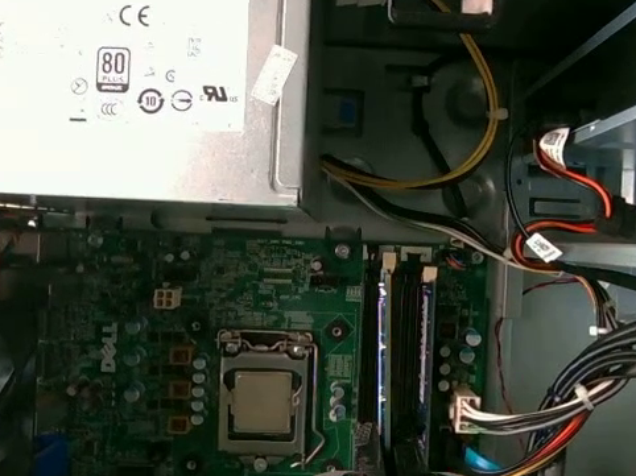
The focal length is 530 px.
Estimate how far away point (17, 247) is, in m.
0.246
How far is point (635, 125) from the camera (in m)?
0.190
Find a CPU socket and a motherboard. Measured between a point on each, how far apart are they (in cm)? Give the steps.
CPU socket: pixel (268, 367), depth ≈ 27.7 cm
Motherboard: pixel (203, 359), depth ≈ 27.4 cm
Gap across the image ≈ 3.4 cm
Depth gap = 27.7 - 27.4 = 0.3 cm
Total distance = √(gap across the image² + depth gap²) = √(3.4² + 0.3²) = 3.4 cm
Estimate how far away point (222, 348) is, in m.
0.277
